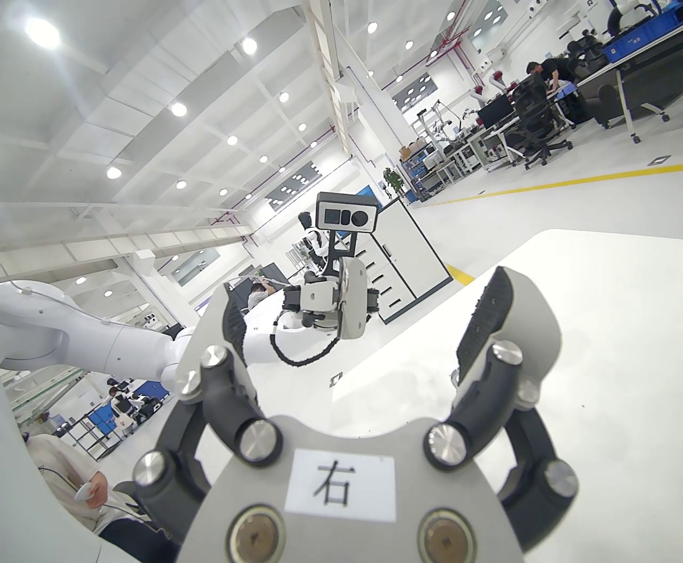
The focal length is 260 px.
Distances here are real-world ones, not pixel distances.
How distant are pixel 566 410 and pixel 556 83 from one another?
16.594 ft

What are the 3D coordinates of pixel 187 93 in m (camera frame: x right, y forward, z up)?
(-2.309, 3.461, 2.460)

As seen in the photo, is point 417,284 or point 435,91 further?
point 435,91

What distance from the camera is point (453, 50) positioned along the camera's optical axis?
603.3cm

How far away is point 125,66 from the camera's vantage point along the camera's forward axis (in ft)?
8.675

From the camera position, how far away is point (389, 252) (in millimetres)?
2126

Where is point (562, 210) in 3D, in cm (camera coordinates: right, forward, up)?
(184.4, 214.5, 46.8)

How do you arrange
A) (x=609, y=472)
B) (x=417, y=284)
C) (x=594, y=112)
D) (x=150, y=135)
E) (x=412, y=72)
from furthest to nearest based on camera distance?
(x=412, y=72) → (x=150, y=135) → (x=594, y=112) → (x=417, y=284) → (x=609, y=472)

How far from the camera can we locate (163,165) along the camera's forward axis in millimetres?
4277

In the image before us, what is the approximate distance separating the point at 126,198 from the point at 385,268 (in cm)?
501.2

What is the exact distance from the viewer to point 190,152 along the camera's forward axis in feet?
14.606

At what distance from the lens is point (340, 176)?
6.474m

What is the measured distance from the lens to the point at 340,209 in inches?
10.63

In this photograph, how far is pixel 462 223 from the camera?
3.686 meters

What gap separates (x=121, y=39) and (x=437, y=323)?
4091mm

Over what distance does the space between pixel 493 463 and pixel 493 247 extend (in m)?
2.601

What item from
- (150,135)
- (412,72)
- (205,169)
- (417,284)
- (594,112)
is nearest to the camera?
(417,284)

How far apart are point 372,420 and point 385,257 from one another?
1769 mm

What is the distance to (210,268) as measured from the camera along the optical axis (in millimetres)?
6165

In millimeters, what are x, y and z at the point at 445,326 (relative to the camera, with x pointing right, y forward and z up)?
(189, 489, -117)

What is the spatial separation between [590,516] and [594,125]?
5.167 m

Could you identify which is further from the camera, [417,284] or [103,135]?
[103,135]

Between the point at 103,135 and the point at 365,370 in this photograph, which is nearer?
the point at 365,370
